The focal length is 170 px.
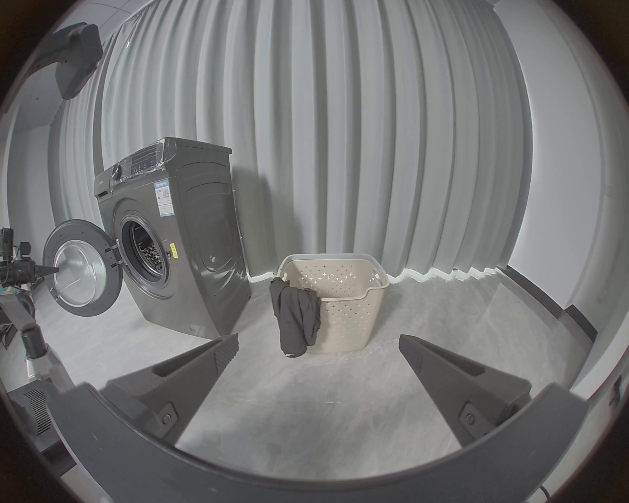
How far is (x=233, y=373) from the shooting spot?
550 mm

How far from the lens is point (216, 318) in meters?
0.629

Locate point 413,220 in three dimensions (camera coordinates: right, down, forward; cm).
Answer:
(62.3, -19.2, 97.8)

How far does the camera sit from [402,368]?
1.820 ft

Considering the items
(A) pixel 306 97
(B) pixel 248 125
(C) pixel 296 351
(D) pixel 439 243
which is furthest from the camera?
(D) pixel 439 243

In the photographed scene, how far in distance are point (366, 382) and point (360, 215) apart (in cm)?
87.2

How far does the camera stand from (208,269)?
597mm

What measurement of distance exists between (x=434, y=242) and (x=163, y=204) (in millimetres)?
1432

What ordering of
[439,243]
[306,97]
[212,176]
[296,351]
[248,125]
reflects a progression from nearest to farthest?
[296,351] < [212,176] < [306,97] < [248,125] < [439,243]

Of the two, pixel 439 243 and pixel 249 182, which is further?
pixel 439 243

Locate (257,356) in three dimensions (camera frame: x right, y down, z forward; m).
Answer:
(-0.243, 0.454, 0.636)

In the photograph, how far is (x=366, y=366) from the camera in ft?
1.919

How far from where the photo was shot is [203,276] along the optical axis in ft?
1.846

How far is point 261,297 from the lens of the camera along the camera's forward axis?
100.2 centimetres

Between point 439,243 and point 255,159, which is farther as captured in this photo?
point 439,243

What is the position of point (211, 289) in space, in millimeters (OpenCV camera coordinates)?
(-414, 158, 610)

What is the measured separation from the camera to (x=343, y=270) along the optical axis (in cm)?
75.8

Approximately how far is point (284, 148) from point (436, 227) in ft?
3.528

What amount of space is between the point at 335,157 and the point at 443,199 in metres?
0.725

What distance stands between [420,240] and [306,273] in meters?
0.837

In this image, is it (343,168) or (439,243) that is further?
(439,243)

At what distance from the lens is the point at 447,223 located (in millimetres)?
1002

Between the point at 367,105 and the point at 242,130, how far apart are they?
2.342 ft
